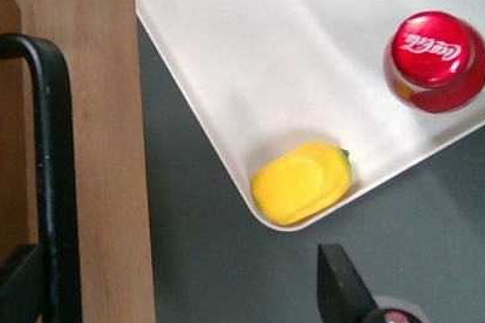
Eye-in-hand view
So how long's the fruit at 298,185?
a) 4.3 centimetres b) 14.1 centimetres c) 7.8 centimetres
c) 7.8 centimetres
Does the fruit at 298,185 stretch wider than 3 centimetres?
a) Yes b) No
a) Yes
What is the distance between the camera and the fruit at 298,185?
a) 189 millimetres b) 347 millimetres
b) 347 millimetres
